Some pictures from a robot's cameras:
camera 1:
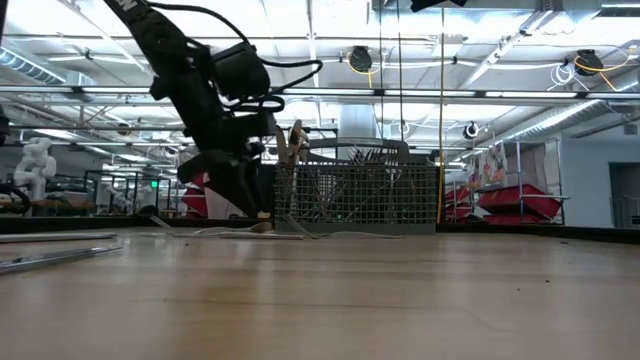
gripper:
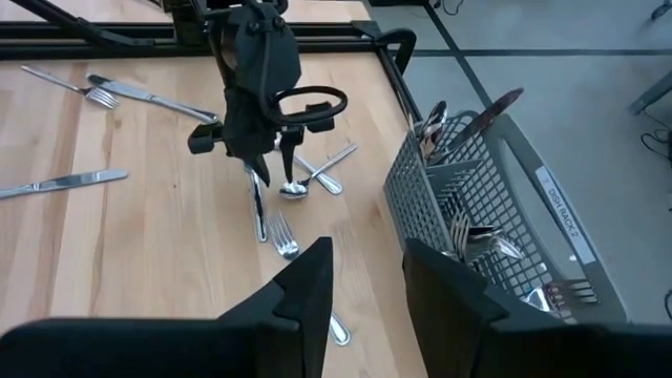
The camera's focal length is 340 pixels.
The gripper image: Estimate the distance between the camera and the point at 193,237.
About 45.3 cm.
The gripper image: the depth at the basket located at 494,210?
About 40.8 cm.
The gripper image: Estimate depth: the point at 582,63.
About 242.1 cm.
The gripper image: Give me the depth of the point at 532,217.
About 38.9 cm.
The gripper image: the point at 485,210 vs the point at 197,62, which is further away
The point at 197,62.
